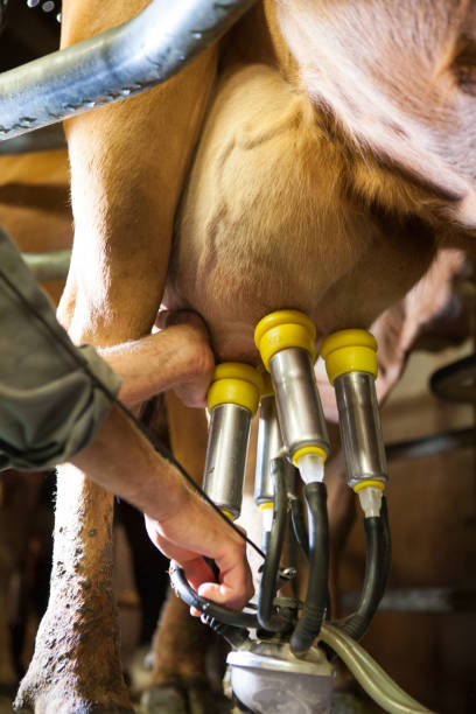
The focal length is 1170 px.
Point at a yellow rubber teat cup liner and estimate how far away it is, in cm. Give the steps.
Position in the image: (285, 334)
Opposite edges: (254, 338), (315, 329)
Apparent size = sqrt((315 - 254)^2 + (338 - 329)^2) = 62 px
Actual size ≈ 6.8 cm
Distance = focal length * actual size / apparent size = 1170 * 6.8 / 62 = 128.3 cm
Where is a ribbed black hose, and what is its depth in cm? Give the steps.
Position in the image: (273, 553)
Opposite edges: (268, 630), (280, 457)
Apparent size = sqrt((280 - 268)^2 + (630 - 457)^2) = 173 px
Actual size ≈ 17.1 cm
Distance = focal length * actual size / apparent size = 1170 * 17.1 / 173 = 115.6 cm
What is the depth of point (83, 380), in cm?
98.5
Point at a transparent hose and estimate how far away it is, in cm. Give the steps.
Position in the image: (370, 673)
Opposite edges: (322, 627), (431, 713)
Apparent size = sqrt((431 - 322)^2 + (713 - 627)^2) = 139 px
Actual size ≈ 13.8 cm
Distance = focal length * actual size / apparent size = 1170 * 13.8 / 139 = 116.2 cm
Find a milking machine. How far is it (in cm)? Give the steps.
Position in the image: (282, 461)
Opposite edges: (293, 310), (300, 713)
Apparent size = sqrt((300 - 293)^2 + (713 - 310)^2) = 403 px
Actual size ≈ 41.6 cm
Distance = focal length * actual size / apparent size = 1170 * 41.6 / 403 = 120.8 cm
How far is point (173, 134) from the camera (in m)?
1.334
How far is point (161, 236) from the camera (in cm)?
133.3
